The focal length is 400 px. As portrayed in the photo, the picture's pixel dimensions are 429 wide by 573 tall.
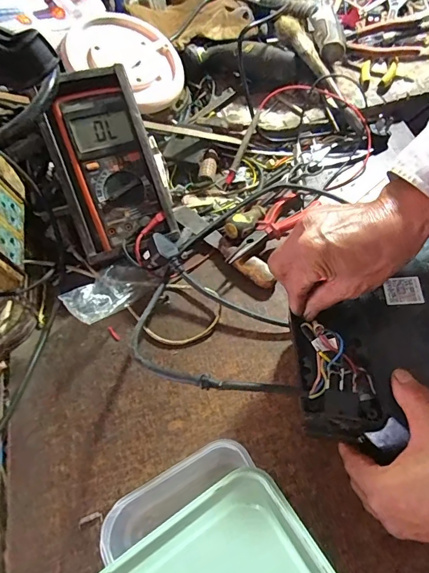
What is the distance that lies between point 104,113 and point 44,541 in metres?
0.424

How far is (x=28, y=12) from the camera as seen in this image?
0.571m

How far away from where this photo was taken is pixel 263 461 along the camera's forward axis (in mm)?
368

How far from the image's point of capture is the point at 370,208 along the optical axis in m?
0.305

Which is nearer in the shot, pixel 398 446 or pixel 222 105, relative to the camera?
pixel 398 446

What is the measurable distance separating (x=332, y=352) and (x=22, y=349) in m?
0.335

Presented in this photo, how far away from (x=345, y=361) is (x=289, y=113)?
405 millimetres

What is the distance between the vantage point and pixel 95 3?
584 mm

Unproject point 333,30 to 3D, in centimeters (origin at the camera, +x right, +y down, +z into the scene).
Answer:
(18.3, -37.9, 58.5)

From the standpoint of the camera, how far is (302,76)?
0.594 metres

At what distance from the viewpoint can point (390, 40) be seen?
607 mm

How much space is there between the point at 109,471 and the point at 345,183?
17.69 inches

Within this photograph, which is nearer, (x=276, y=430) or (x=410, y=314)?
(x=410, y=314)

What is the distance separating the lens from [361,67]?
639 mm

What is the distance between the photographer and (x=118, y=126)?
0.474 m

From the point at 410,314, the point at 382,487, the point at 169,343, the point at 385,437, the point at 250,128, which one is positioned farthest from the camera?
the point at 250,128

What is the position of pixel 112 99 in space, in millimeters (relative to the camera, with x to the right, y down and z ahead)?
(-105, -206, 473)

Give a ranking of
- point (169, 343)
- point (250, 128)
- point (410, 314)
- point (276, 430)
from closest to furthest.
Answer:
point (410, 314) < point (276, 430) < point (169, 343) < point (250, 128)

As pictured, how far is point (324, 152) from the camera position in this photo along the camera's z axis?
568 mm

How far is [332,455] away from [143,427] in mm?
185

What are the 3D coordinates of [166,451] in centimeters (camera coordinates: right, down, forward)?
(-4.0, 15.7, 38.8)

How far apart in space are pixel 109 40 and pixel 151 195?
9.42 inches

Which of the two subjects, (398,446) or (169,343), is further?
(169,343)
